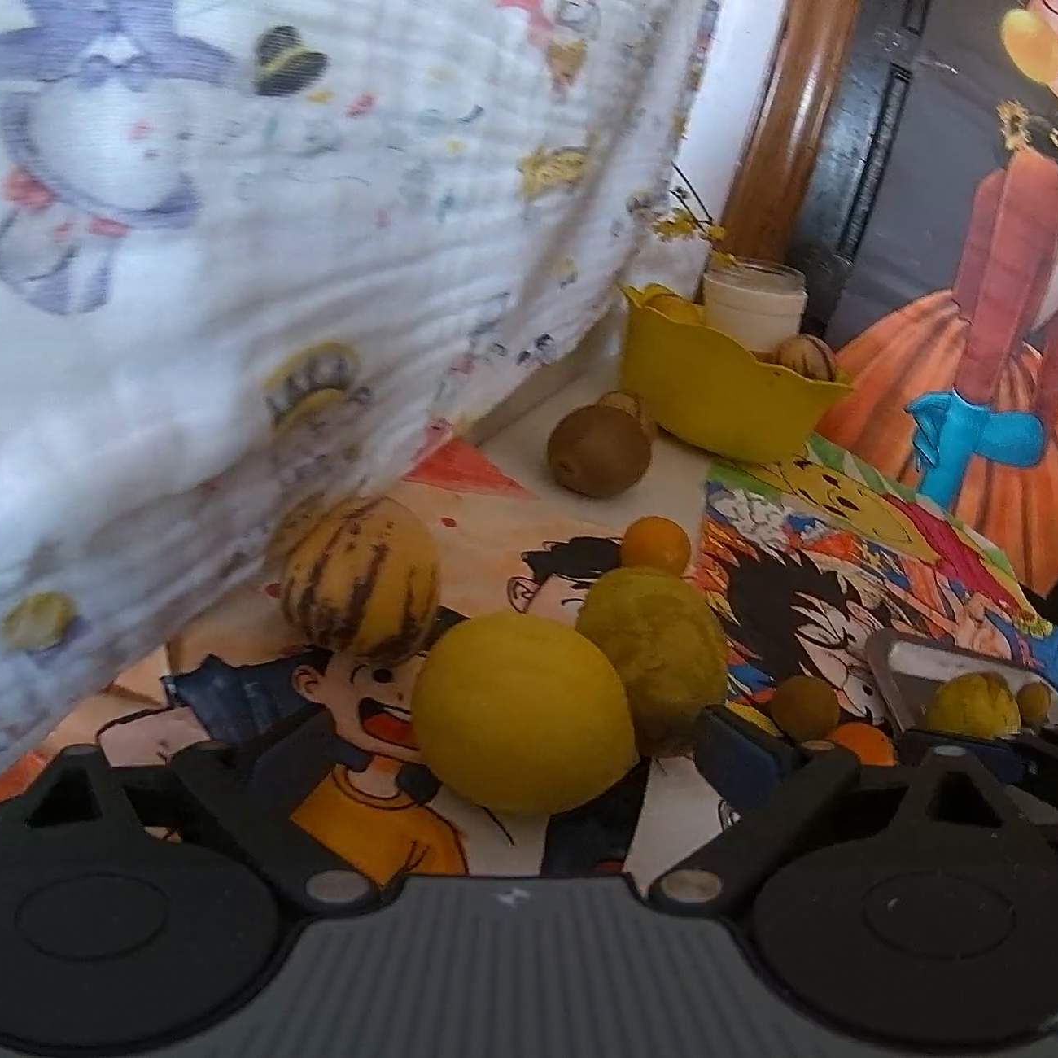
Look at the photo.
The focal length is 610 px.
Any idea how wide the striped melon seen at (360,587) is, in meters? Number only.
0.050
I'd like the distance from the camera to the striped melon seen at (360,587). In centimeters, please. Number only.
16.4
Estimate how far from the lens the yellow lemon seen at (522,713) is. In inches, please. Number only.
5.6
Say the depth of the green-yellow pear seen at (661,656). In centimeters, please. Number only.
17.3
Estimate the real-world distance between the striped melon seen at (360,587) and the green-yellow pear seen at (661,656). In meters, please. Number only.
0.088
